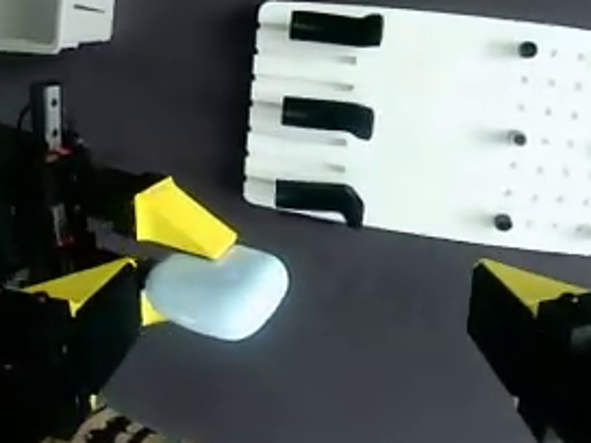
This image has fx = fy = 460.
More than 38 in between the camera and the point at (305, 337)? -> no
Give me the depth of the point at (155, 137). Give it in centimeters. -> about 39.3 cm
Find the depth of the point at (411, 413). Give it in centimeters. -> about 38.6 cm
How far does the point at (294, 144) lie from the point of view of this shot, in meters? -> about 0.342 m
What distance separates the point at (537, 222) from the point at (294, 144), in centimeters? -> about 19.0 cm
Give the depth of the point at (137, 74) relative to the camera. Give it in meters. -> about 0.383 m
